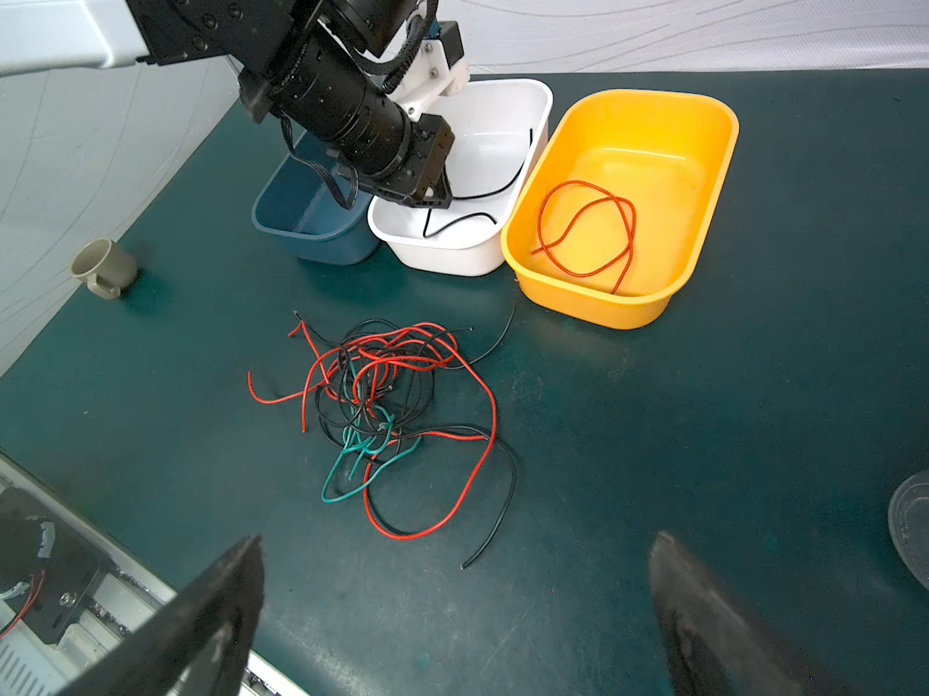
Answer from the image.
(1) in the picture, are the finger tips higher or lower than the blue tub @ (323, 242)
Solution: lower
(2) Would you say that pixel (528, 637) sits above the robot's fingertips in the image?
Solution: no
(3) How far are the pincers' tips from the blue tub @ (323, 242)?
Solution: approximately 402 millimeters
